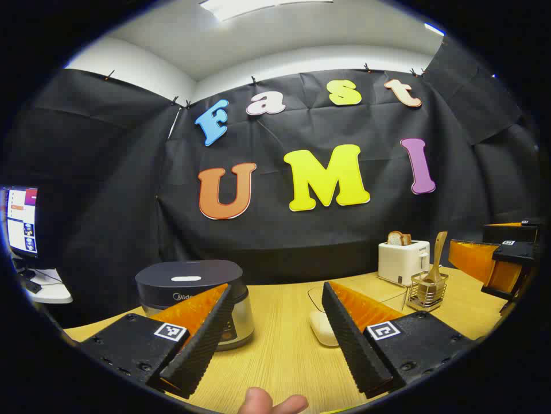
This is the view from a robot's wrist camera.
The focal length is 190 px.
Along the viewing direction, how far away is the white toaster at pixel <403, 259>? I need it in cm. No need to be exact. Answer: About 42 cm from the camera.
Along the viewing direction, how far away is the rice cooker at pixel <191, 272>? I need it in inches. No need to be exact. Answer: Estimated at 11 in.
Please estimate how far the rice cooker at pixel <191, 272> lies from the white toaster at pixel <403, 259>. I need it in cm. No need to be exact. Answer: It's about 55 cm.
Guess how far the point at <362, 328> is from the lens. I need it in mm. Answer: Close to 70 mm.
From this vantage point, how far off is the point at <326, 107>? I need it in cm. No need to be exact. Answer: I'd say 73 cm.
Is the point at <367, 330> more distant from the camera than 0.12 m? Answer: Nope
